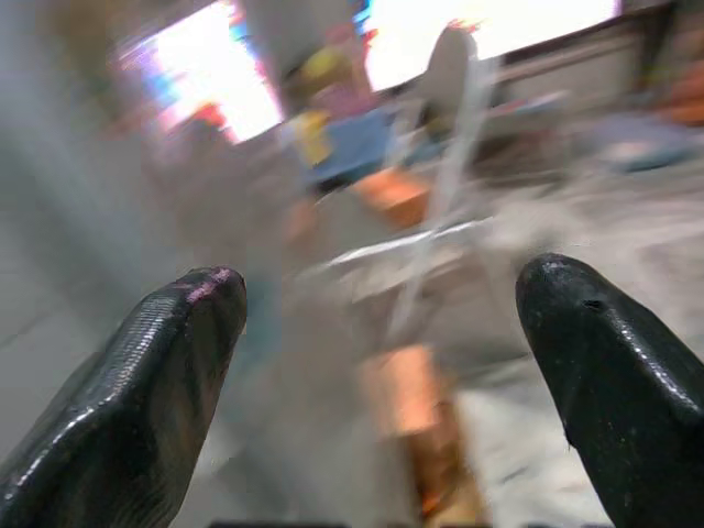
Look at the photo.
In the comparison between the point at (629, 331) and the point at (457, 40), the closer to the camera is the point at (629, 331).
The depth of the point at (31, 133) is 0.186 m.
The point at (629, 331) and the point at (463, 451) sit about 0.933 m from each other.
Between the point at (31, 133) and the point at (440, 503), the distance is 0.908 m.
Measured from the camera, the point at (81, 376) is 0.062 m away.
